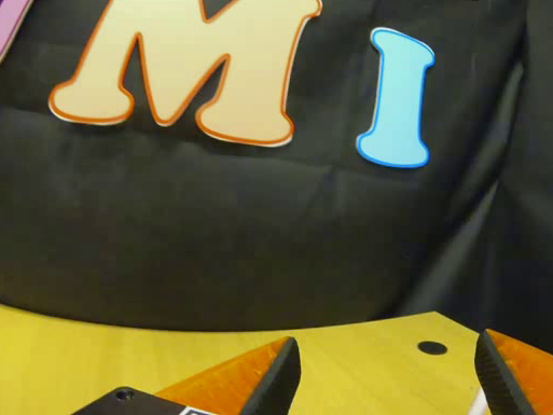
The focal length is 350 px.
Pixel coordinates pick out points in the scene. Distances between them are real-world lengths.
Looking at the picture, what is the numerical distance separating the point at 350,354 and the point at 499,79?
2.648 feet

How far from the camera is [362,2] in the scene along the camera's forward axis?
536mm

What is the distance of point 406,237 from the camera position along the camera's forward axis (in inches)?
25.55

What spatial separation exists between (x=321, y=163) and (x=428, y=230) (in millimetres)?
295

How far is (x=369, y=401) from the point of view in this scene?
0.389 metres

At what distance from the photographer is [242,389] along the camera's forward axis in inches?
3.82

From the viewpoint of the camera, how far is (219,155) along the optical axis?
49.8 centimetres

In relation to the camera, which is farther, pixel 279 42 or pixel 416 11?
pixel 416 11

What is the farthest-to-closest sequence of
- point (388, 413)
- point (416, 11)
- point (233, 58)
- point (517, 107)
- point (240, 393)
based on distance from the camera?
point (517, 107) → point (416, 11) → point (233, 58) → point (388, 413) → point (240, 393)

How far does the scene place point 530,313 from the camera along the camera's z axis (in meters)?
0.620

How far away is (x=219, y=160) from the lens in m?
0.499

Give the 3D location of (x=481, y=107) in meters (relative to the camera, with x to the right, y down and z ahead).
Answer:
(0.466, -0.273, 0.671)

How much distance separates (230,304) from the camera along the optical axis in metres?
0.546

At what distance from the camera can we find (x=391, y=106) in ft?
1.950

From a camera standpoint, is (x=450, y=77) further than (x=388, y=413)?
Yes

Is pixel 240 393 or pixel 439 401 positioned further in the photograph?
pixel 439 401

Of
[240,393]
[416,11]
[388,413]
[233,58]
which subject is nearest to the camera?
[240,393]

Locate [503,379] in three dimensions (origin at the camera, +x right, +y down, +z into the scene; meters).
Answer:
(0.066, 0.066, 0.080)

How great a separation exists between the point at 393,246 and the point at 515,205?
1.173 ft

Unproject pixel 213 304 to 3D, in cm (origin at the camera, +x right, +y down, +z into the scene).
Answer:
(-10.9, 17.3, 53.7)

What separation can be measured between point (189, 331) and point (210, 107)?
1.295 ft

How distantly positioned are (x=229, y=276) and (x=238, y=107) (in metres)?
0.289

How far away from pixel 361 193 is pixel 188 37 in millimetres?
414
